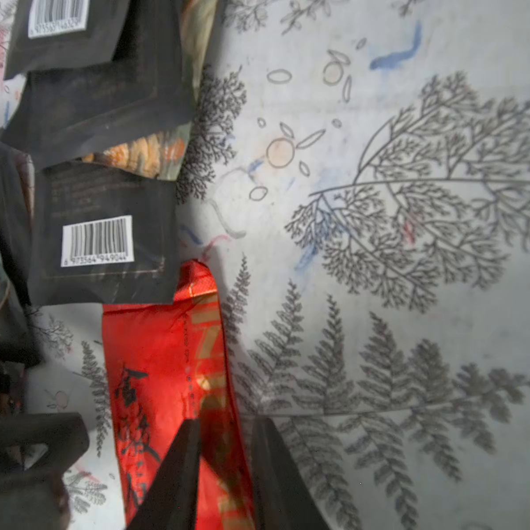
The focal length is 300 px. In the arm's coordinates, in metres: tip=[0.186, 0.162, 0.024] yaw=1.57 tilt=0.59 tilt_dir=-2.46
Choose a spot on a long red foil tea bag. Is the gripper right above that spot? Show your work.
Long red foil tea bag: at (168, 366)
Where the gripper would land: (232, 427)
Offset right in the image ≈ -0.024 m
Offset up in the image ≈ 0.016 m
Image right, in the arm's axes = (cos(yaw), sin(yaw)) = (cos(1.57), sin(1.57)) = (0.001, 1.000)
Image up, in the arm's axes = (-sin(yaw), cos(yaw)) = (-1.000, 0.001)
Move = offset right · image right + offset up · image up = -0.024 · (0.001, 1.000) + 0.016 · (-1.000, 0.001) = (-0.016, -0.024) m
Target = tip + move = (0.186, 0.162) + (-0.016, -0.024) = (0.170, 0.138) m
Distance to move = √((-0.016)² + (-0.024)²) = 0.029 m
Lined up (within 0.02 m)? 0.029 ≥ 0.02, so no
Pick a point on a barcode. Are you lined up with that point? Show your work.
Barcode: at (104, 239)
Where the gripper would land: (232, 427)
Offset right in the image ≈ -0.052 m
Offset up in the image ≈ 0.059 m
Image right, in the arm's axes = (cos(yaw), sin(yaw)) = (cos(1.57), sin(1.57)) = (0.001, 1.000)
Image up, in the arm's axes = (-sin(yaw), cos(yaw)) = (-1.000, 0.001)
Move = offset right · image right + offset up · image up = -0.052 · (0.001, 1.000) + 0.059 · (-1.000, 0.001) = (-0.059, -0.052) m
Target = tip + move = (0.186, 0.162) + (-0.059, -0.052) = (0.127, 0.110) m
Distance to move = √((-0.059)² + (-0.052)²) = 0.079 m
Lined up (within 0.02 m)? 0.079 ≥ 0.02, so no
